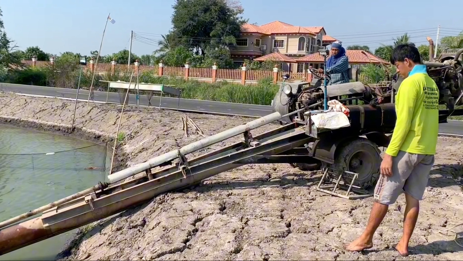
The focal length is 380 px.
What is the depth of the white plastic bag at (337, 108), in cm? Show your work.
Edge pixels: (327, 102), (349, 111)
Actual size: about 32.5 cm
Size in pixels = sqrt((349 - 327)^2 + (111 - 102)^2) = 24 px
Distance from the camera = focal length * actual size / size in pixels = 380 * 32.5 / 24 = 514.6 cm
